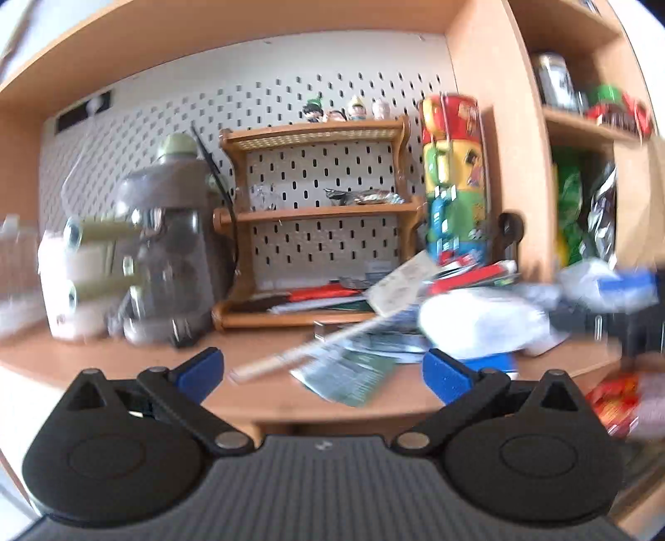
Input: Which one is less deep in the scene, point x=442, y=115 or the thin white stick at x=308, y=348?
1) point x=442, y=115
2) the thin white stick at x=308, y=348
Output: 2
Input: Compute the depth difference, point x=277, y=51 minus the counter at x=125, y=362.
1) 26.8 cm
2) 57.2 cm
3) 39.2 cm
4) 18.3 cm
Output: 4
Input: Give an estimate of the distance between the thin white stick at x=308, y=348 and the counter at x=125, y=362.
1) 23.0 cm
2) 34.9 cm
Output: 1
